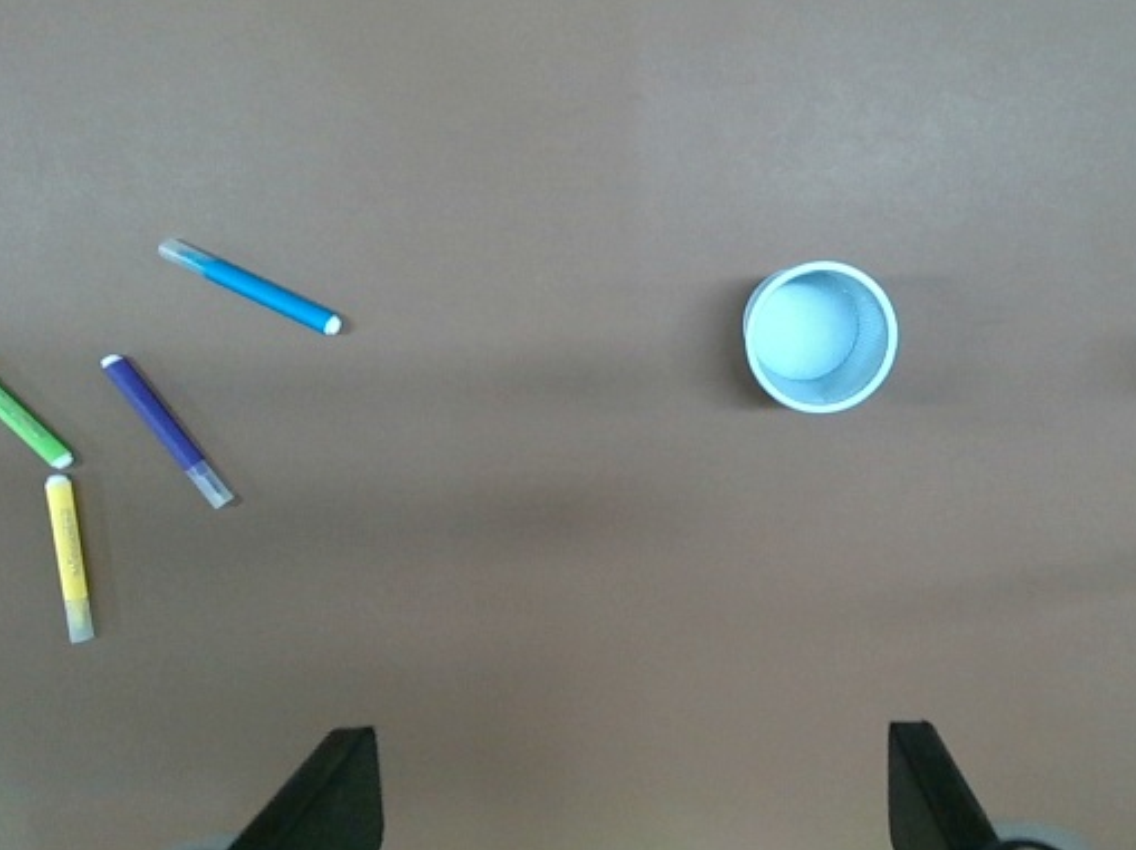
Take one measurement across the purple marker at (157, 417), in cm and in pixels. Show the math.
Actual span ~ 13.2 cm
Endpoints: (109, 357), (227, 504)
Span in the image = sqrt((227 - 109)**2 + (504 - 357)**2) = 189 px
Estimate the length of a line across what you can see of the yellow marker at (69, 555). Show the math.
Actual span ~ 13.3 cm
Endpoints: (57, 475), (82, 641)
Span in the image = sqrt((82 - 57)**2 + (641 - 475)**2) = 168 px
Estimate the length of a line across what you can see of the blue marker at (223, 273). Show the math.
Actual span ~ 14.1 cm
Endpoints: (160, 243), (340, 328)
Span in the image = sqrt((340 - 160)**2 + (328 - 243)**2) = 199 px
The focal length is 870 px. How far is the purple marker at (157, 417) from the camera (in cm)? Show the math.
Depth = focal length * actual span / span in the image = 870 * 13.2 / 189 = 60.8 cm
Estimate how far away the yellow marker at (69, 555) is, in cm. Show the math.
Depth = focal length * actual span / span in the image = 870 * 13.3 / 168 = 68.9 cm
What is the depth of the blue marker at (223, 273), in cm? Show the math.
Depth = focal length * actual span / span in the image = 870 * 14.1 / 199 = 61.6 cm
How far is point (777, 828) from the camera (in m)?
0.691
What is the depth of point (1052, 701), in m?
0.661
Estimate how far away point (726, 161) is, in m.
0.585
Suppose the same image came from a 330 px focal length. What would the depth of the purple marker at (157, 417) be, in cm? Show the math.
Depth = focal length * actual span / span in the image = 330 * 13.2 / 189 = 23.0 cm
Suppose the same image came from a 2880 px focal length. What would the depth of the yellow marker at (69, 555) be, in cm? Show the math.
Depth = focal length * actual span / span in the image = 2880 * 13.3 / 168 = 228.0 cm
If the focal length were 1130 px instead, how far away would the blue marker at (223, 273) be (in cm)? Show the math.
Depth = focal length * actual span / span in the image = 1130 * 14.1 / 199 = 80.1 cm
